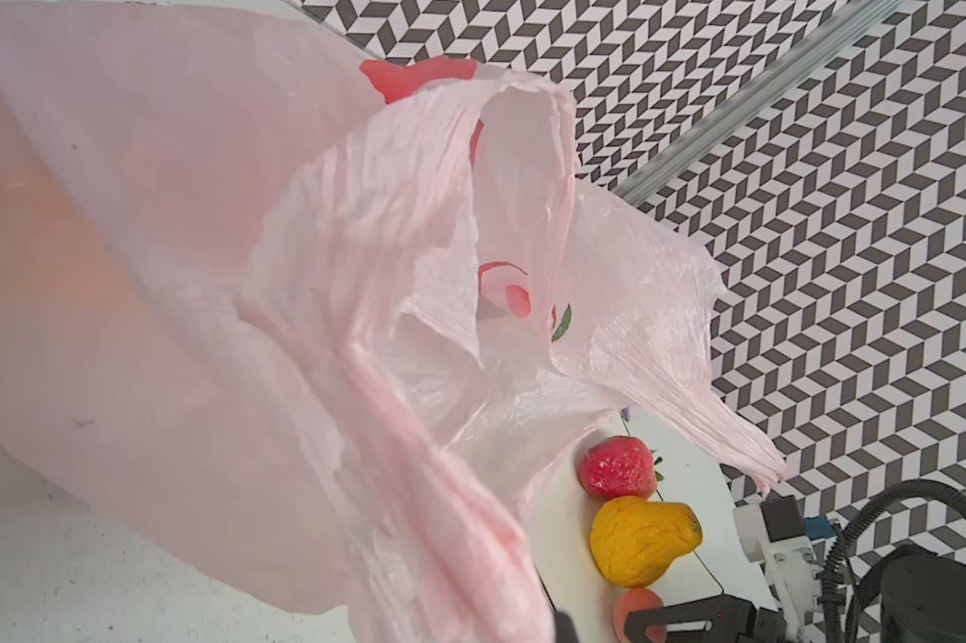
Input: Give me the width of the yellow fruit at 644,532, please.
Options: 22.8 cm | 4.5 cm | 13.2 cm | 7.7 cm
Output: 7.7 cm
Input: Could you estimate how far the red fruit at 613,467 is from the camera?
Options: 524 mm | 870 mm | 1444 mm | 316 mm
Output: 524 mm
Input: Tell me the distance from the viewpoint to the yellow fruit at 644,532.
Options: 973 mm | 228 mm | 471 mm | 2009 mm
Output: 471 mm
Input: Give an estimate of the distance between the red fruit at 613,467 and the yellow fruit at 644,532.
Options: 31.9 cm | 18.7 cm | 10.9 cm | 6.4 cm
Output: 6.4 cm
